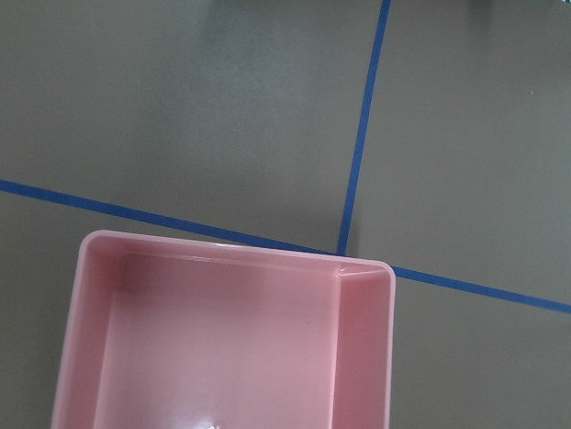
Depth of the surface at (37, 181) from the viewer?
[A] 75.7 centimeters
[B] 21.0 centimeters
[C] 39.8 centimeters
[C] 39.8 centimeters
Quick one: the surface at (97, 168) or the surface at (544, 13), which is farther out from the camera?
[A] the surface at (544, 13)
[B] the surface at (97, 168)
[A] the surface at (544, 13)
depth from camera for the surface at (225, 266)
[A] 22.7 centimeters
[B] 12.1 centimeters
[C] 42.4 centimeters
[C] 42.4 centimeters
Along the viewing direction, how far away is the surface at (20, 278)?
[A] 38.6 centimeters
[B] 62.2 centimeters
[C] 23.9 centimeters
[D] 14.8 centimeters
[A] 38.6 centimeters
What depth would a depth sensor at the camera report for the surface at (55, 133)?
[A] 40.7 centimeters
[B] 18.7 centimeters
[A] 40.7 centimeters
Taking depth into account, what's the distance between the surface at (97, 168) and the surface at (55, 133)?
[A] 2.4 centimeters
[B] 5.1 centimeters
[B] 5.1 centimeters
